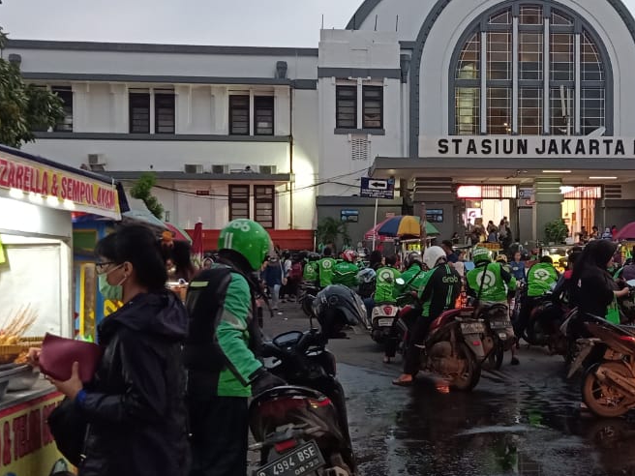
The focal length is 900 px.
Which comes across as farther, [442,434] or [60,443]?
[442,434]

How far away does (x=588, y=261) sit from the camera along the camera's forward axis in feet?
32.2

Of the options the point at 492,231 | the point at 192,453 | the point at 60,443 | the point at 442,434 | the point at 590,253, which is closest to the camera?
the point at 60,443

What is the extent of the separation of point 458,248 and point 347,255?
3.22m

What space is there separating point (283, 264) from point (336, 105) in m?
7.65

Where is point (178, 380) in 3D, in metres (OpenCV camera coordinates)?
(-0.54, 0.57, 3.63)

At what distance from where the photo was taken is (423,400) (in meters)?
9.81

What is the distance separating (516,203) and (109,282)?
27.9 metres

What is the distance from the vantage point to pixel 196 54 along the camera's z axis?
106ft

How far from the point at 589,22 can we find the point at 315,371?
29.3 m

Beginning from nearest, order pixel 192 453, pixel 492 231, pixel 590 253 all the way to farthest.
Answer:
pixel 192 453 → pixel 590 253 → pixel 492 231

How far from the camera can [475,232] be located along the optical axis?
27731mm

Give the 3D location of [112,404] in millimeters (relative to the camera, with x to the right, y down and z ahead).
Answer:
(-744, 613, 3388)

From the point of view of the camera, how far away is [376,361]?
13.2m

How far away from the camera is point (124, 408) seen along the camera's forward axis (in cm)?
337

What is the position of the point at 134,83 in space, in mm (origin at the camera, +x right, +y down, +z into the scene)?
(-6340, -5390, 32303)

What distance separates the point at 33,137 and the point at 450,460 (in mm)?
11548

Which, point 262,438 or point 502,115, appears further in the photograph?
point 502,115

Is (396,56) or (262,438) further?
(396,56)

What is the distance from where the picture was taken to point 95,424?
349 centimetres

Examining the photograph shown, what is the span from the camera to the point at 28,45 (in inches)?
1261

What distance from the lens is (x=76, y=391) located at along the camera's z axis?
3731mm

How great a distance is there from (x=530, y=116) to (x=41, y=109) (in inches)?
760
